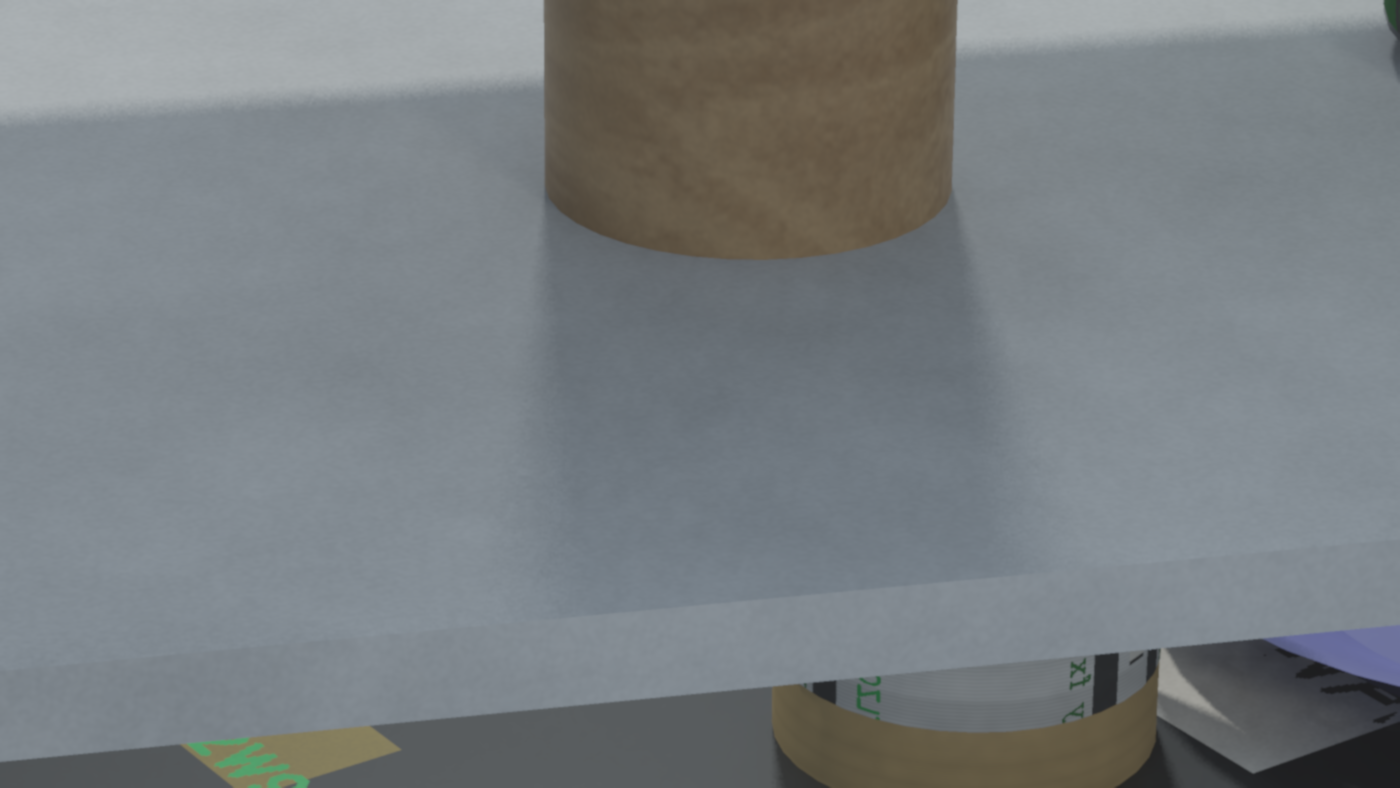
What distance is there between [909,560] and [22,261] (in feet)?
0.395

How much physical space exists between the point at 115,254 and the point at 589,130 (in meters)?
0.055

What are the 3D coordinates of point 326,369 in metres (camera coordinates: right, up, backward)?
(-0.039, 0.003, -0.508)

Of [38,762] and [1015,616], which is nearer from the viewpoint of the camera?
[1015,616]

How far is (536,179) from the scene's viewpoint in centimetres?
55.8

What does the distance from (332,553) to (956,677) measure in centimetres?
28.7

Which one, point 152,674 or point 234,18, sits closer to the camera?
point 152,674

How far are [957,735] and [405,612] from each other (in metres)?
0.300

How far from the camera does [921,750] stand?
0.749 meters

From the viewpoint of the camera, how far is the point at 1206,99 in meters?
0.584

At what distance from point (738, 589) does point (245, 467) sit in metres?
0.056

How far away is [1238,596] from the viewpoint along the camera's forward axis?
0.471m

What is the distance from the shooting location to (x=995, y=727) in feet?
2.448

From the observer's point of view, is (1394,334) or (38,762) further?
(38,762)

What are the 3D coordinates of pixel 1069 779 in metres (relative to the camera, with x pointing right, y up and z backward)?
(0.058, -0.060, -0.754)

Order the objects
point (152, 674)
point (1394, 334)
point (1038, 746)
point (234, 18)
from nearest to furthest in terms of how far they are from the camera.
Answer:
1. point (152, 674)
2. point (1394, 334)
3. point (234, 18)
4. point (1038, 746)

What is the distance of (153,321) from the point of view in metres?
0.519

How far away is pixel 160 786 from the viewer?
76.0 centimetres

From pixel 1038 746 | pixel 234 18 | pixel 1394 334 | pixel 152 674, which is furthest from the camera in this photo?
pixel 1038 746

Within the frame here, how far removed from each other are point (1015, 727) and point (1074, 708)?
1.0 centimetres

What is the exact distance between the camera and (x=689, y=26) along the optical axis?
526mm

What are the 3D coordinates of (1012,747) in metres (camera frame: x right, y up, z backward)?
(0.049, -0.055, -0.748)

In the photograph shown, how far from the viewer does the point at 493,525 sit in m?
0.474
